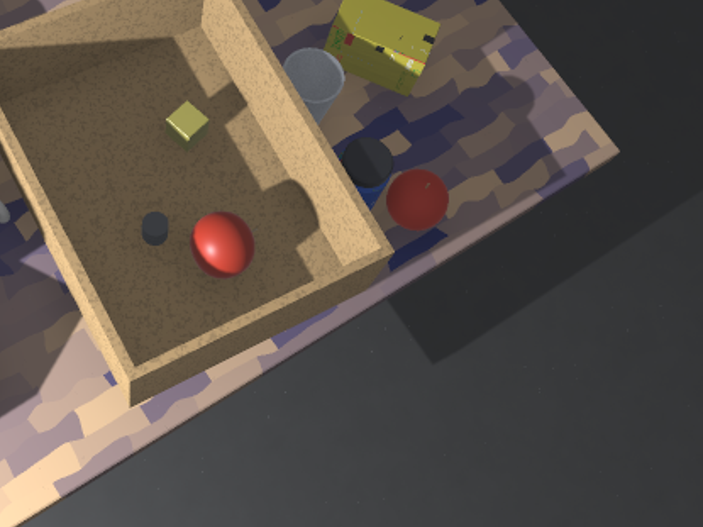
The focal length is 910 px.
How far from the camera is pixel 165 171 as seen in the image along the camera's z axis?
1.043 m

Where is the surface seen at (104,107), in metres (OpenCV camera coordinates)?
(-0.291, -0.184, 1.055)

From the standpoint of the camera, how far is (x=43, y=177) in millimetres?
1007

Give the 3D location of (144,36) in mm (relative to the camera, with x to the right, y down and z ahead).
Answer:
(-246, -270, 1074)

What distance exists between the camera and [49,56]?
3.288ft

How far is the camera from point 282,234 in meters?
1.049

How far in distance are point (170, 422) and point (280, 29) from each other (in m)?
0.516

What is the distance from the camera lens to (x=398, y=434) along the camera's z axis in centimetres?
186.0

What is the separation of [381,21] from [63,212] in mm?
436

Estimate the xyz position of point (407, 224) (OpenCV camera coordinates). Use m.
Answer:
(0.062, -0.044, 1.053)

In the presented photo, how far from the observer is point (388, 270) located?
1.067 metres

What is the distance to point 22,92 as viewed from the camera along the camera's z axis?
3.387ft

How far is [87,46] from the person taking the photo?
3.365 ft

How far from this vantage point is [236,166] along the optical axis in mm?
1066
